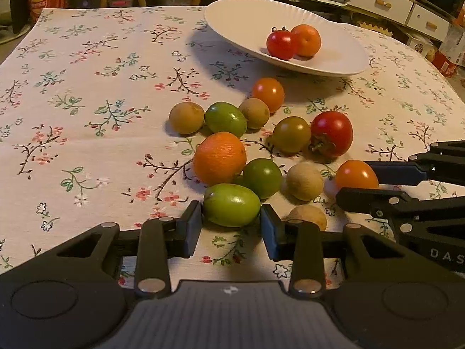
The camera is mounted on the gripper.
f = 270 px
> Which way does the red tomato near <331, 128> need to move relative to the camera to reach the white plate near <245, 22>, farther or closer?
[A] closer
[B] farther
[B] farther
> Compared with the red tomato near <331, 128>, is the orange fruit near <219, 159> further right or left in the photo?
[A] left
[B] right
[A] left
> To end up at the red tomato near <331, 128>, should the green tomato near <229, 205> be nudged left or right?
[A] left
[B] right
[B] right
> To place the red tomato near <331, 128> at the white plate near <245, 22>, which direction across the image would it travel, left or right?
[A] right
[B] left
[B] left
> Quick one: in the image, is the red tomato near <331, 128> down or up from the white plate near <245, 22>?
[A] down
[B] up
[A] down
